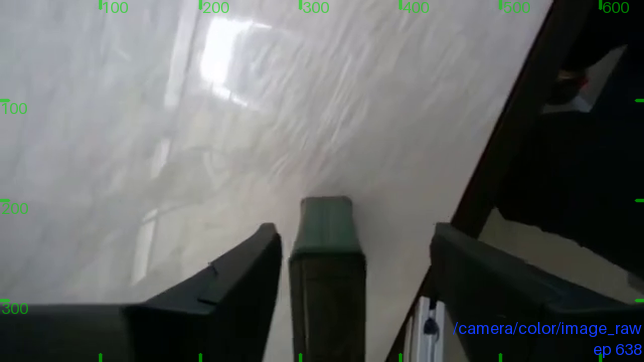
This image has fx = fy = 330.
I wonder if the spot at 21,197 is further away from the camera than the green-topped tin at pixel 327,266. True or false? True
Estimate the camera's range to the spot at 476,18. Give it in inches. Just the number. 8.7
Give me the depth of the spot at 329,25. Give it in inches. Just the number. 8.3
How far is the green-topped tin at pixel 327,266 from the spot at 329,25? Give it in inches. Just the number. 6.2
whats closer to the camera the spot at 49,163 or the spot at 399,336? spot at 49,163
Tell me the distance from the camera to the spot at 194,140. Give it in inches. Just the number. 8.7
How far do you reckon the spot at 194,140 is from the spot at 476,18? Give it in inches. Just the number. 8.2
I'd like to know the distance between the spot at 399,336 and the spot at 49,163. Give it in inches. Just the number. 11.4
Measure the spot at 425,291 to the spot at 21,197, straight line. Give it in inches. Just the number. 11.7
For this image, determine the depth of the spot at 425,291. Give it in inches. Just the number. 10.4
